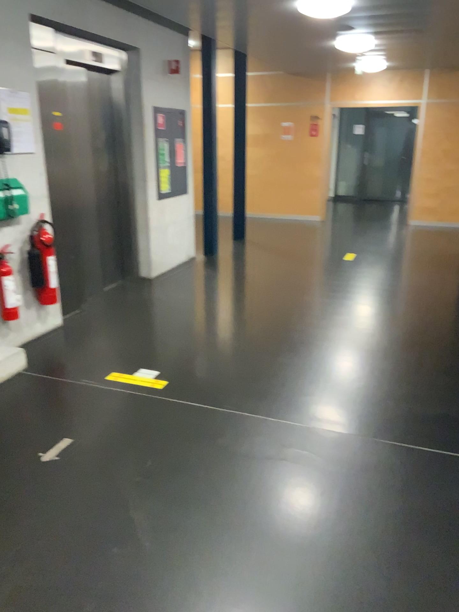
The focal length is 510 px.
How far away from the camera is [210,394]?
3.09m

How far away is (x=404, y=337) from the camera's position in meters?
3.96

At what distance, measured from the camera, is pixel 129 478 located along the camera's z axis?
232cm

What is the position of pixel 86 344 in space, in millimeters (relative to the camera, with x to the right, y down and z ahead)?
(-1057, 334, 3781)

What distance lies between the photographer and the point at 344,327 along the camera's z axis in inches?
163

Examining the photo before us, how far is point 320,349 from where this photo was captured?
3.73 meters

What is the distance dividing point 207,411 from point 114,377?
0.73m

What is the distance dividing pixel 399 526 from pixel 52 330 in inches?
115

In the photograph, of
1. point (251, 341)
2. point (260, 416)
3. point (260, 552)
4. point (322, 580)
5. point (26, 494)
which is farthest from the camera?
point (251, 341)

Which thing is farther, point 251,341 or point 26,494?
point 251,341

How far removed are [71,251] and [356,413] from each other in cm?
288

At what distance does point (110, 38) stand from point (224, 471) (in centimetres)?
376

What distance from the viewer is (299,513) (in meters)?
2.10

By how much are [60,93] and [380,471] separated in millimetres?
3843

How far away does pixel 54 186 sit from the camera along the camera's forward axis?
4195 mm

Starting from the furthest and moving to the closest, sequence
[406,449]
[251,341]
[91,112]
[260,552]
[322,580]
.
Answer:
[91,112] > [251,341] > [406,449] > [260,552] > [322,580]

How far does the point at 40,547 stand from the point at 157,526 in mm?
443

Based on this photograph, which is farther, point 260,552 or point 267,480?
point 267,480

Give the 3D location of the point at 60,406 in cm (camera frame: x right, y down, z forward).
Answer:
(-97, 62, 294)

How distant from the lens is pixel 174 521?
6.76ft

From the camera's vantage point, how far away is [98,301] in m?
4.74

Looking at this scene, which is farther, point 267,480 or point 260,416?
point 260,416

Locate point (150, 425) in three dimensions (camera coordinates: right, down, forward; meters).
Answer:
(-0.42, 0.68, 2.75)
